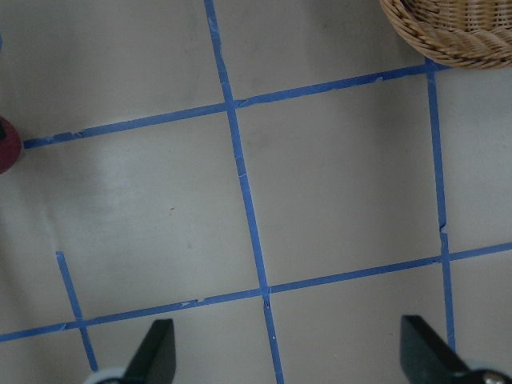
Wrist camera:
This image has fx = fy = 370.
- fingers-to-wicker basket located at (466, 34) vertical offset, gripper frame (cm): 20.4 up
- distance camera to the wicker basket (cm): 40.0
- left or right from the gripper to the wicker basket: right
